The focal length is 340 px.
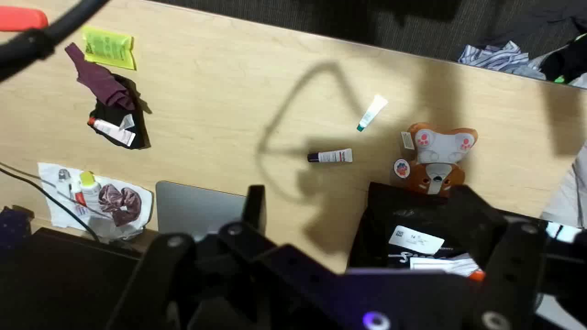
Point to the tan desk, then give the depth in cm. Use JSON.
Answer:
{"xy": [220, 101], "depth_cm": 63.7}

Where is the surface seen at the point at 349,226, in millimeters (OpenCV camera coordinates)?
(113, 128, 709)

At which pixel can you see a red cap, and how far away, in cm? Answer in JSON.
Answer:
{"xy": [92, 122], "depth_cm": 64.0}

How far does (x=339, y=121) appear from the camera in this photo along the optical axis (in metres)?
0.616

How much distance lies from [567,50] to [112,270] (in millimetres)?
1450

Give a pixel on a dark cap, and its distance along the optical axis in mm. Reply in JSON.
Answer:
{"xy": [313, 157], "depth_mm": 636}

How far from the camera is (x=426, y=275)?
0.098 meters

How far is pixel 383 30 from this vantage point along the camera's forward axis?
4.088 ft

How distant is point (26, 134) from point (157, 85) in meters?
0.354

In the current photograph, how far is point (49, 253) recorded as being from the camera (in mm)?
743

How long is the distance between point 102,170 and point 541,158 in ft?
2.861

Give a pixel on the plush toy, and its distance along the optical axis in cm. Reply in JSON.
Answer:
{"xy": [424, 173], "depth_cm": 56.9}

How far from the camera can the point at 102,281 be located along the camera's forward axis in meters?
0.699

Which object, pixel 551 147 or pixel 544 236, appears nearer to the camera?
pixel 544 236

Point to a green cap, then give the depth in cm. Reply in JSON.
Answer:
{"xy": [361, 128], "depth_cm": 60.3}

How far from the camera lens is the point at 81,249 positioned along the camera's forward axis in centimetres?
77.0

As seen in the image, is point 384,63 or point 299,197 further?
point 299,197

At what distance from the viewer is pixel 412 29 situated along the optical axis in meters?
1.231

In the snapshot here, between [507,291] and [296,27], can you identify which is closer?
[507,291]

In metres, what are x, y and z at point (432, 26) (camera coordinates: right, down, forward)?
(0.496, -0.505, 1.218)

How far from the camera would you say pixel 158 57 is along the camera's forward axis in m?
0.619

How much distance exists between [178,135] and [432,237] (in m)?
0.537
